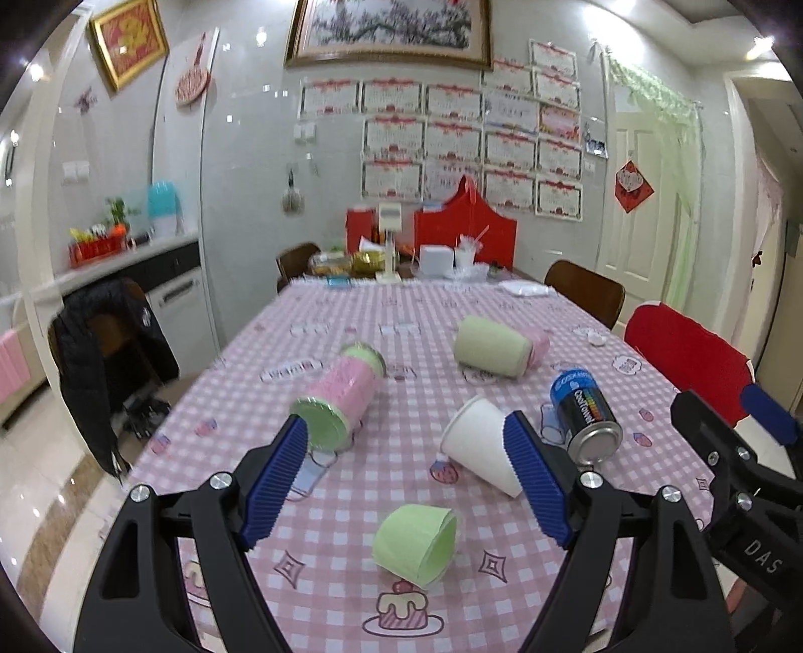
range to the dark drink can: 26.7 cm
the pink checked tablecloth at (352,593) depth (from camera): 16.3 cm
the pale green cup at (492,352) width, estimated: 7.2 cm
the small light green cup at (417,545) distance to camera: 15.8 cm
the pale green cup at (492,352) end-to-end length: 10.8 cm
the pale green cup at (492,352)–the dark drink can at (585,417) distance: 17.7 cm
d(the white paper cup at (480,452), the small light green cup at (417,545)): 11.4 cm
